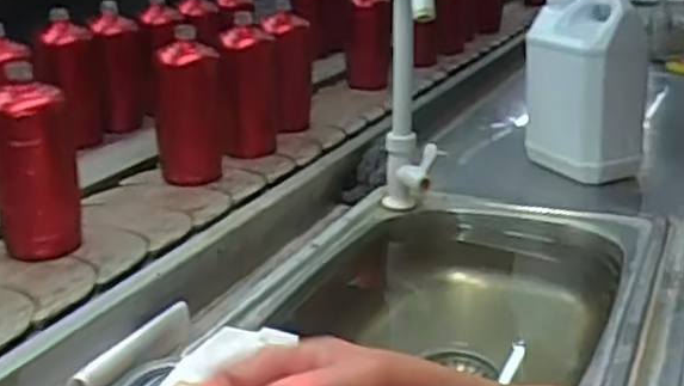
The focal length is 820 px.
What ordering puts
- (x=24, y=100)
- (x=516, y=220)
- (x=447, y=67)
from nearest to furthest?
(x=24, y=100)
(x=516, y=220)
(x=447, y=67)

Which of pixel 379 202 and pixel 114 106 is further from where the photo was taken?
pixel 114 106

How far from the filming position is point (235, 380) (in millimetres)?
307

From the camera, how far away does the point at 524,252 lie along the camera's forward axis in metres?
0.97

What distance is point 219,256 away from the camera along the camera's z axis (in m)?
0.84

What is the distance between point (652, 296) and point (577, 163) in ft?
1.23

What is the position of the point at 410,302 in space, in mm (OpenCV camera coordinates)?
(81, 130, 971)

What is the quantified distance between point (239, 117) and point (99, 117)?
0.773 ft

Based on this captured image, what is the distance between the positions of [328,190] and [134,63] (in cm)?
32.0

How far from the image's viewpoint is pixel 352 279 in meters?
0.98

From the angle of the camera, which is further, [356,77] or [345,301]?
[356,77]

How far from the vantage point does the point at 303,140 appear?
3.927 feet

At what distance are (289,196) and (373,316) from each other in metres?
0.19

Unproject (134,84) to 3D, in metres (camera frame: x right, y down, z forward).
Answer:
(-0.289, -0.151, 1.145)

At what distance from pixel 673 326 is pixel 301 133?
2.144ft

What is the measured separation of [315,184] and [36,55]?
0.48m

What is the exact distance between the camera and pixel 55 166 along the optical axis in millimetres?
784

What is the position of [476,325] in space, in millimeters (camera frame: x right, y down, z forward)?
(170, 167, 1032)

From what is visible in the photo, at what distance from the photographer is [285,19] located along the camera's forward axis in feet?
3.97

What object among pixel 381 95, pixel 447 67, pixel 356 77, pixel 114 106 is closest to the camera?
pixel 114 106

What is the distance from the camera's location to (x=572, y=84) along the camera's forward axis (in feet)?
3.42

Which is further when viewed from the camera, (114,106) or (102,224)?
(114,106)

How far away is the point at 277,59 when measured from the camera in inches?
44.93
